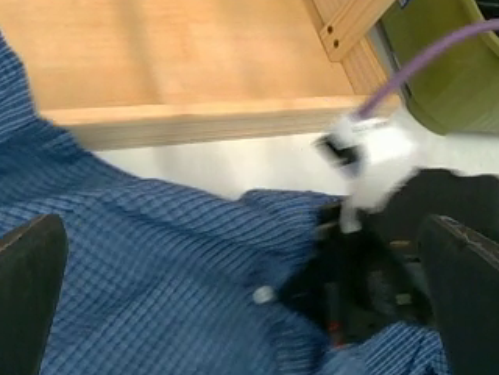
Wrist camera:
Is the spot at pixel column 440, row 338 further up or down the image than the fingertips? In the image, the spot at pixel column 440, row 338 appears further down.
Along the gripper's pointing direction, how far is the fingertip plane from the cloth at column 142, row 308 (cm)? Approximately 11.6cm.
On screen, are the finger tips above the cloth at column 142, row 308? Yes.
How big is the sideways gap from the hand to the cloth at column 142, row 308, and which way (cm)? Probably 7.9cm to the left.
